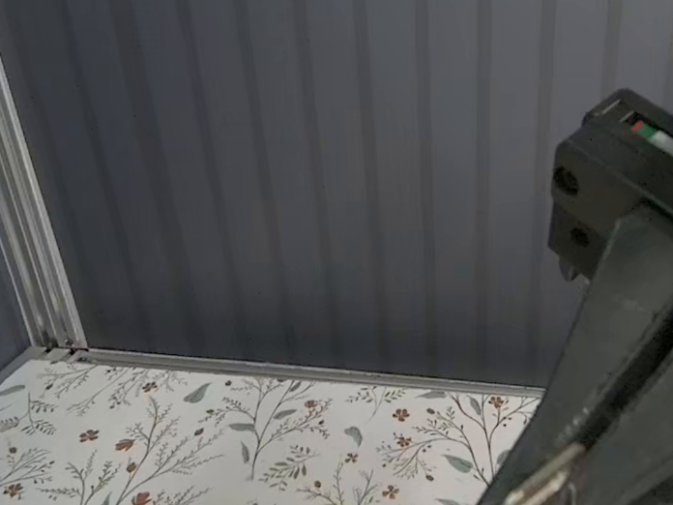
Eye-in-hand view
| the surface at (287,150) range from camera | 0.68 m |
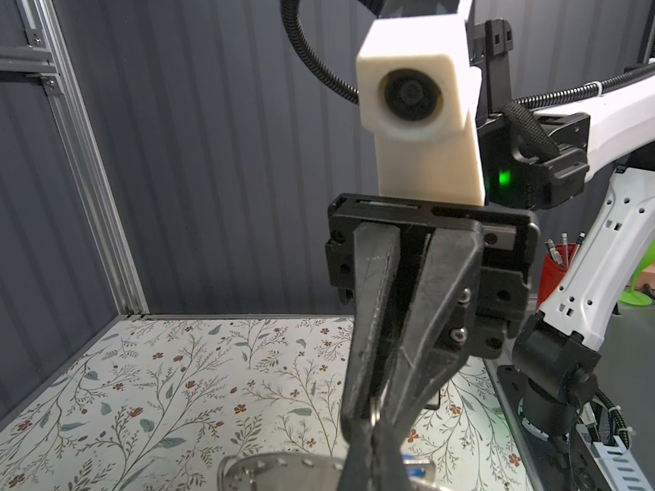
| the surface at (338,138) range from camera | 0.63 m |
